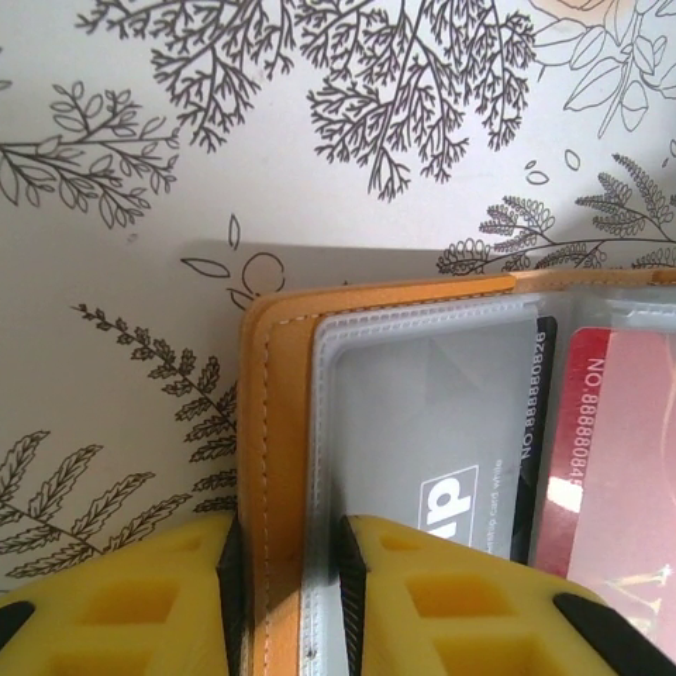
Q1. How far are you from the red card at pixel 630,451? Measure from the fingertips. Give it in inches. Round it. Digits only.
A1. 3

